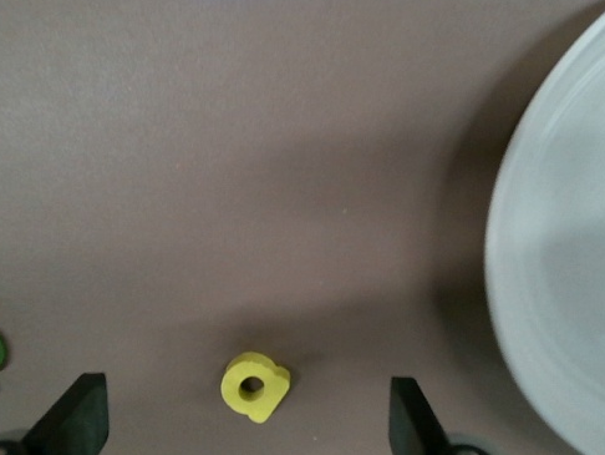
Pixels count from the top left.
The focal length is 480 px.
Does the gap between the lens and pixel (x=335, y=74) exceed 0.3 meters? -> No
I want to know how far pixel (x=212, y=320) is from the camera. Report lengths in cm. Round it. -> 20 centimeters
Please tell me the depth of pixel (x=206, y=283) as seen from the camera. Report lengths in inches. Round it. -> 8 inches
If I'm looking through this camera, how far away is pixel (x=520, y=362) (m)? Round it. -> 0.17 meters
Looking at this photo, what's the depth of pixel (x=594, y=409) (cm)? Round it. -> 19 centimeters
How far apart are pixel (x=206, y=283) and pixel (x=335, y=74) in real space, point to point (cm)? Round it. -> 10 centimeters
